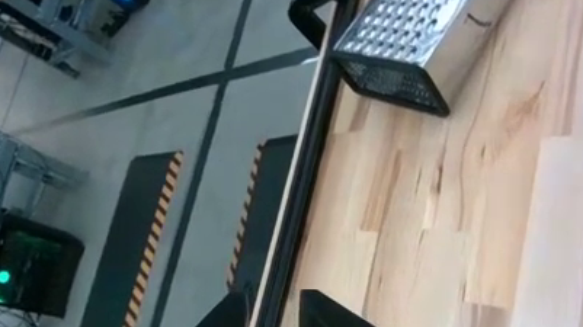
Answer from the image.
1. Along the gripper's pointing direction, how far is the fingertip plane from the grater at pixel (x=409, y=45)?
around 14.6 inches
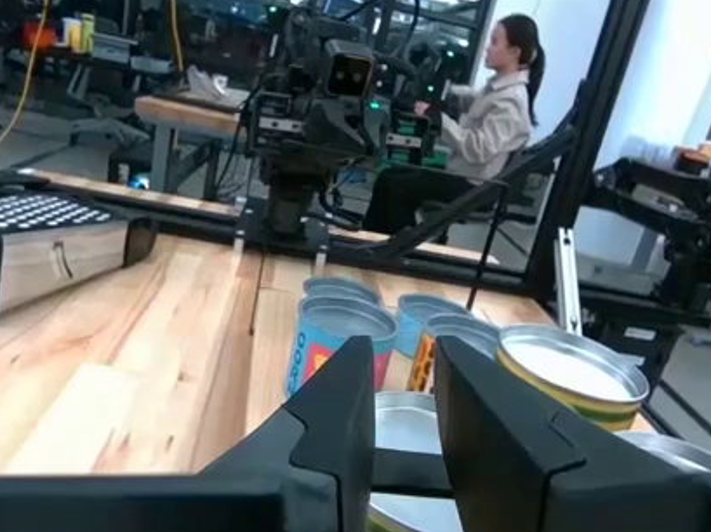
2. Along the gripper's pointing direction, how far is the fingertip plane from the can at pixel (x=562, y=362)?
around 5.0 inches
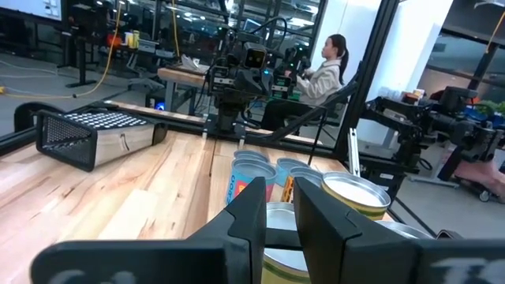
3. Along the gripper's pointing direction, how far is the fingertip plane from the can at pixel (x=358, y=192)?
around 4.8 inches
